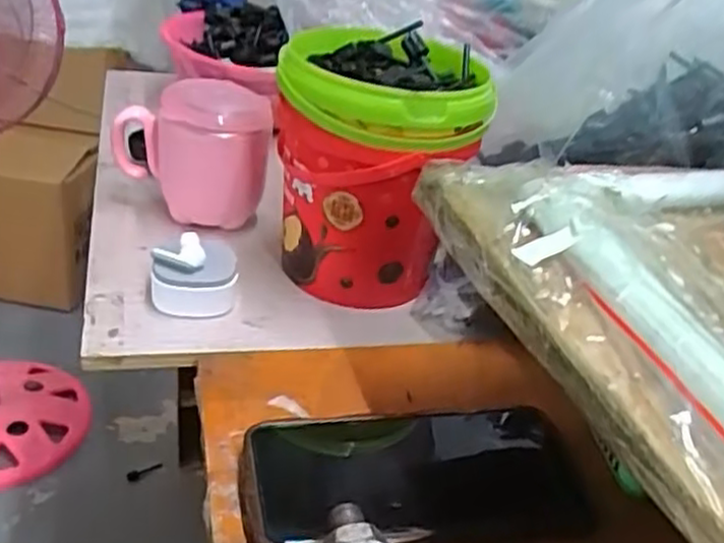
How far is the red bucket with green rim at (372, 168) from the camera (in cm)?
49.3
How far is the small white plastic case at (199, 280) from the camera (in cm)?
47.2
